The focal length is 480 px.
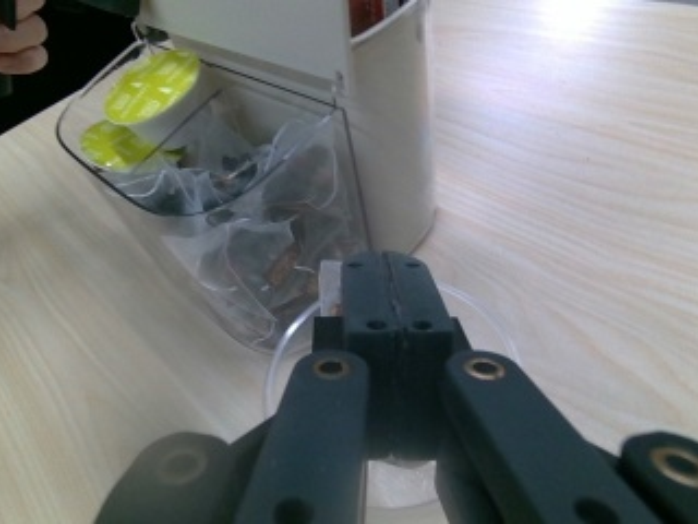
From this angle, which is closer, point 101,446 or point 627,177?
point 101,446

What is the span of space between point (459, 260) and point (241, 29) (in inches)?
6.46

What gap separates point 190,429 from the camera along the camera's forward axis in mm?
235

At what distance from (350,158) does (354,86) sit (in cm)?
3.3

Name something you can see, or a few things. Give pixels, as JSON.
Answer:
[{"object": "clear plastic cup", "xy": [286, 339]}]

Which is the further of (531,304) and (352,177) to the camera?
(531,304)

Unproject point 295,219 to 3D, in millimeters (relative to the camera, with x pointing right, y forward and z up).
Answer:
(-23, 201, 18)

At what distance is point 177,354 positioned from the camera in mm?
265

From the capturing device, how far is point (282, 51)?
0.184m

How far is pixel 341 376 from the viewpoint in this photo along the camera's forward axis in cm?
7.1

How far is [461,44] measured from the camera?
16.80 inches

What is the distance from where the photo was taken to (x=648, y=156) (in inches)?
11.61

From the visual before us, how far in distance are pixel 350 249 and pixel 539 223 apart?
0.123 m

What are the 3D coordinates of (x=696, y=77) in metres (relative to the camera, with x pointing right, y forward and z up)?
(0.243, 0.334, 0.129)

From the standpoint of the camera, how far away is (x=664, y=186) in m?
0.278

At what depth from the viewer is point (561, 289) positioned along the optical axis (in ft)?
0.822

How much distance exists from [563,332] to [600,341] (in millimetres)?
17
